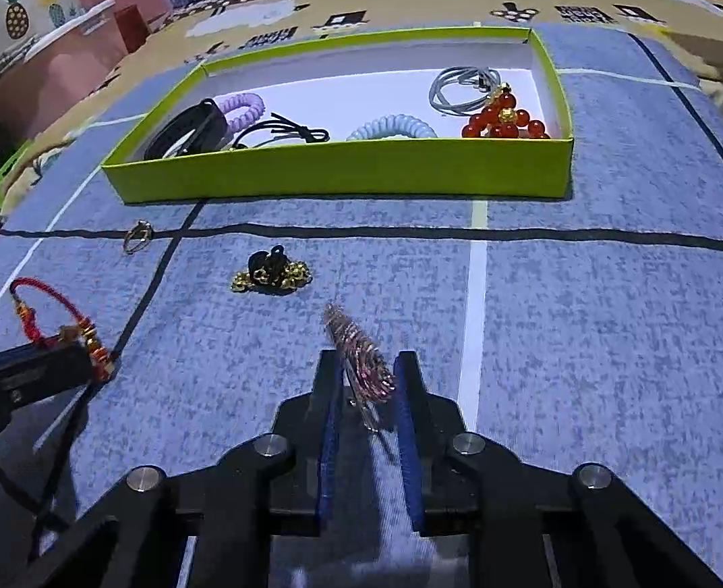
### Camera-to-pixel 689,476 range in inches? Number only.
3.6

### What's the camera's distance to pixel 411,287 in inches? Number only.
6.3

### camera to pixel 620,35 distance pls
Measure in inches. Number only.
10.8

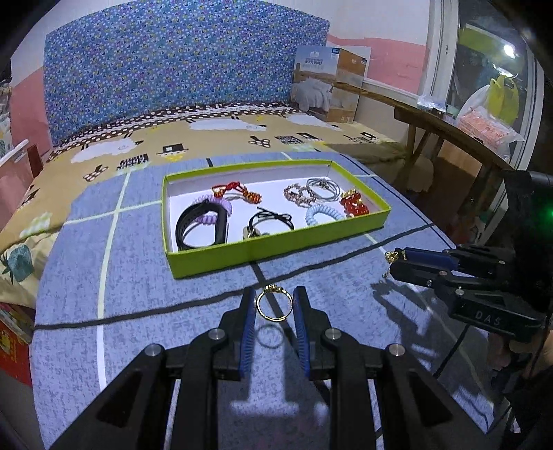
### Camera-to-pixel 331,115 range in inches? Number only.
44.2

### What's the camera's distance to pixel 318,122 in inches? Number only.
43.3

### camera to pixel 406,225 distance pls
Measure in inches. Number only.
11.3

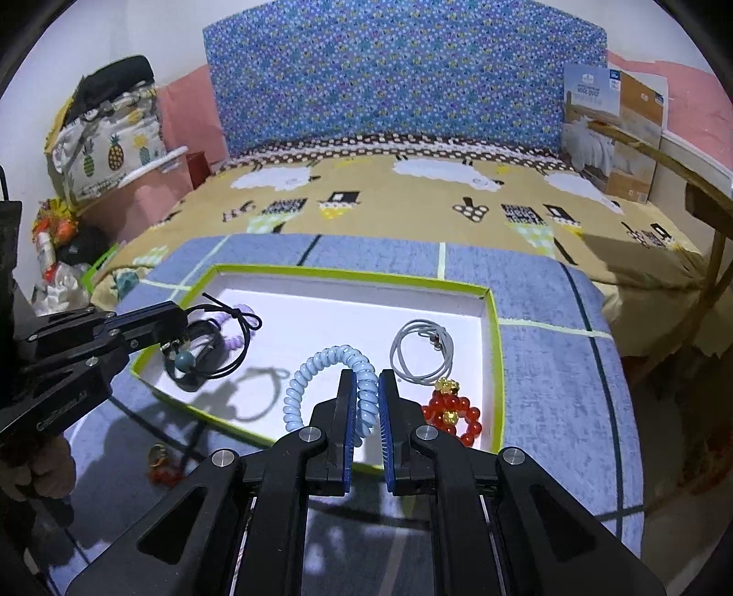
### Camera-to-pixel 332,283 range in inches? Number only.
9.9

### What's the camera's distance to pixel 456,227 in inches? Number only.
19.4

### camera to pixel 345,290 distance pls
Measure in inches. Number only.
9.9

